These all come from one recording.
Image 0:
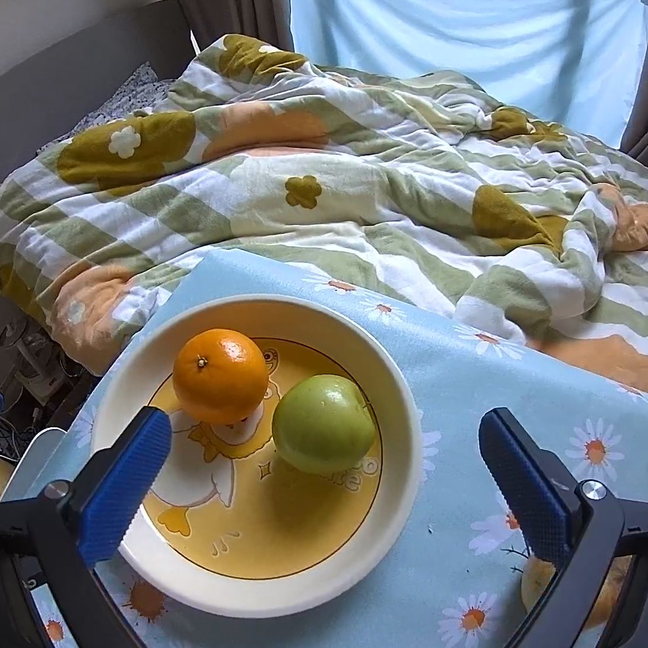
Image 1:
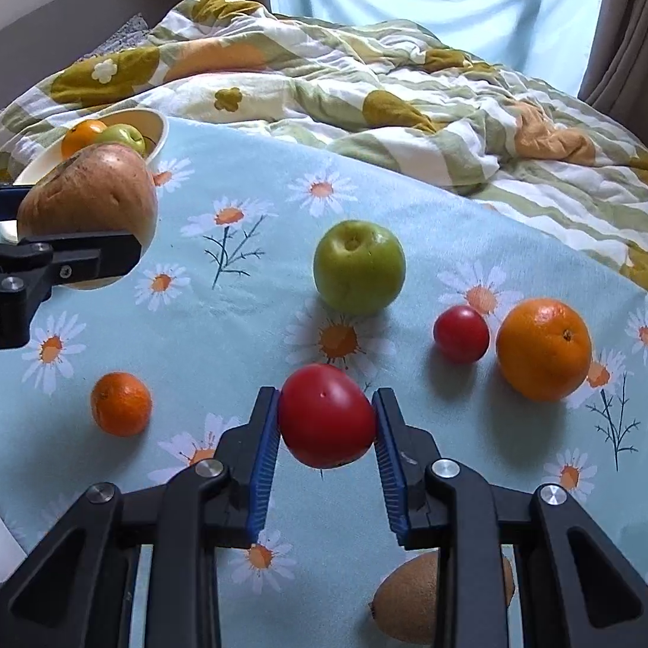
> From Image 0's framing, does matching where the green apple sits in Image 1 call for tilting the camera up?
no
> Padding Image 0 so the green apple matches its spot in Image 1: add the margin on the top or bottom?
bottom
